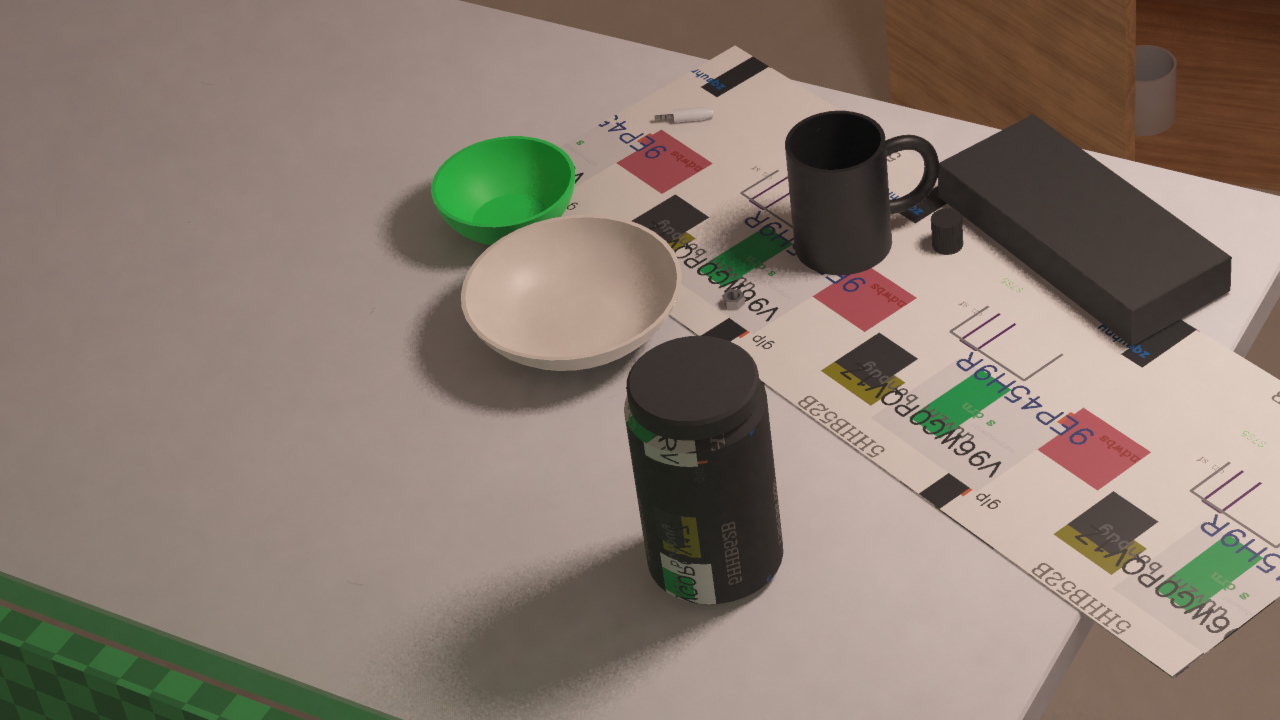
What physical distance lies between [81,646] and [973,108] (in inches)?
71.70

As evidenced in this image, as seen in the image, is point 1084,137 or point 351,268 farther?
point 1084,137

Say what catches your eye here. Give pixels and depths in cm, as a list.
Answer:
- box [1084,229]: 186.7 cm
- plug [687,114]: 204.2 cm

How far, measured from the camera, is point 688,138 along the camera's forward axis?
2.034 metres

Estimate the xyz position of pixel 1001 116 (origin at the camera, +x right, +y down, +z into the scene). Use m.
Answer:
(0.390, -0.263, 3.102)

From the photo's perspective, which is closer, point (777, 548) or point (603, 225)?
point (777, 548)

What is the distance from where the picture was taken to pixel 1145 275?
5.994 ft

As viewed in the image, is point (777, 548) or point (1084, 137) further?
point (1084, 137)

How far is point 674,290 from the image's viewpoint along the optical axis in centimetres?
186.2

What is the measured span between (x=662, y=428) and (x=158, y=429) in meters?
0.418

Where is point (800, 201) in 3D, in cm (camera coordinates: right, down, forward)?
(10.5, -10.4, 188.0)

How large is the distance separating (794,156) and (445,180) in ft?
0.825

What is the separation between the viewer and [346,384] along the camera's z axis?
1.881 meters

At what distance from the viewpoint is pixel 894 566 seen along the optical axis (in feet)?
5.600

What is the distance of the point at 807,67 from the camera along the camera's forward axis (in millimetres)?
3462

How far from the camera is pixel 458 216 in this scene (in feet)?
6.492

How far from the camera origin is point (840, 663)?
1655mm

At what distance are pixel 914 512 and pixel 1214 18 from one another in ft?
6.029
